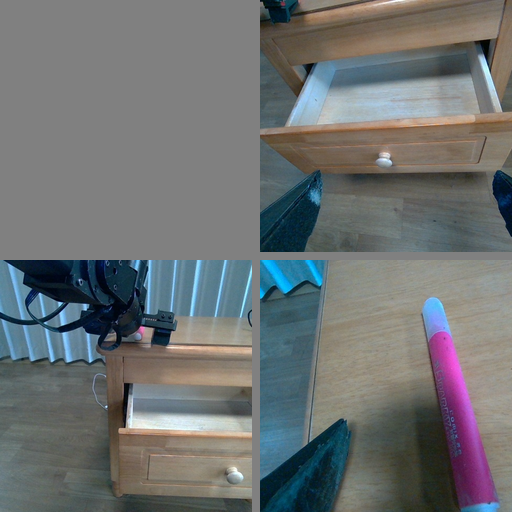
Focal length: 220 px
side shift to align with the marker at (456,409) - 12 mm to the right
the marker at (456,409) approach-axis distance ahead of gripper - 6 mm
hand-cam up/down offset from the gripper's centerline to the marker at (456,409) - 8 mm up
